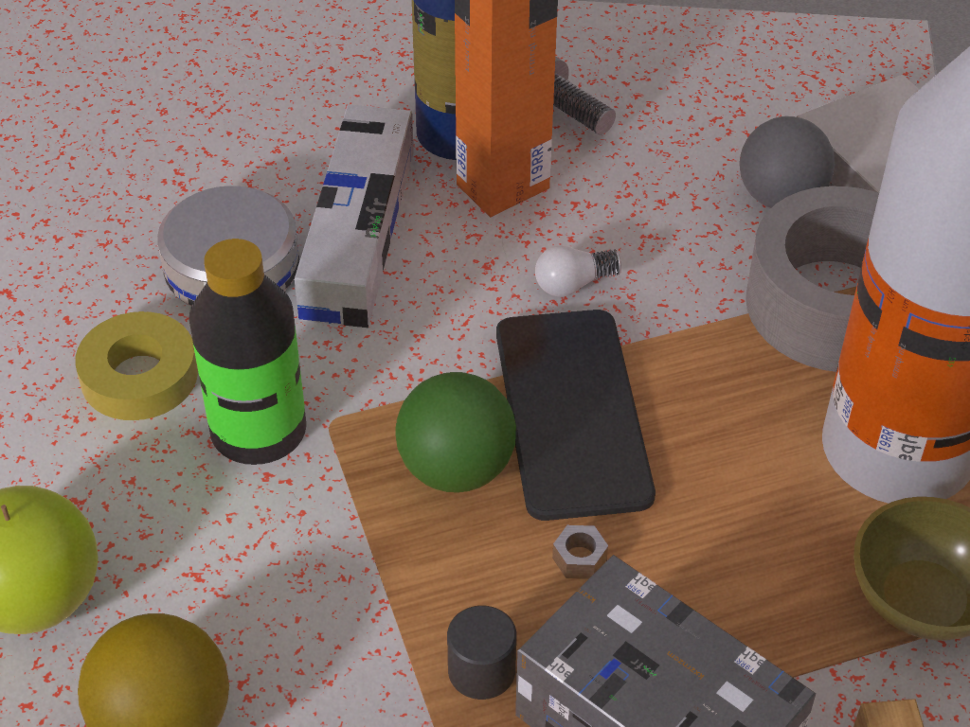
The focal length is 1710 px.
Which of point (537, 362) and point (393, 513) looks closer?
point (393, 513)

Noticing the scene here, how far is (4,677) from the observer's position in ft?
2.89

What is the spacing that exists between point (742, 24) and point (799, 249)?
0.827 feet

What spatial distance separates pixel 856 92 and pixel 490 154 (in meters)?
0.27

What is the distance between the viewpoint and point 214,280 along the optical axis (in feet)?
2.90

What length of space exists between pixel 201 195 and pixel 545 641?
0.40 metres

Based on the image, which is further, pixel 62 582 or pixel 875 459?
pixel 875 459

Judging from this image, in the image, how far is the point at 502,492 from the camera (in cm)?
96.0

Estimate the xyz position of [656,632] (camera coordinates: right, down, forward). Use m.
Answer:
(0.083, 0.130, 0.826)

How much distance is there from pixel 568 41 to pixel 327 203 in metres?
0.27

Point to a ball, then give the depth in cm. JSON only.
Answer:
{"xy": [456, 432], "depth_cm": 91.3}

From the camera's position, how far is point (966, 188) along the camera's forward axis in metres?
0.78

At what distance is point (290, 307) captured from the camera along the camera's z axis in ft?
3.02

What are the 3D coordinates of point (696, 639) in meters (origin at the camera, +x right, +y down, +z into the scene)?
(0.102, 0.133, 0.824)

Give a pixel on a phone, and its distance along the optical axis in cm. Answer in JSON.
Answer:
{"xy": [573, 416], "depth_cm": 98.7}

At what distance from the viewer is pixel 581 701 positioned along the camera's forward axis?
31.74 inches

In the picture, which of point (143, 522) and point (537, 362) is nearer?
point (143, 522)

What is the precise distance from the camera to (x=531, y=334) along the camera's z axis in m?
1.03

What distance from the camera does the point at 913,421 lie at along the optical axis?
90.2cm
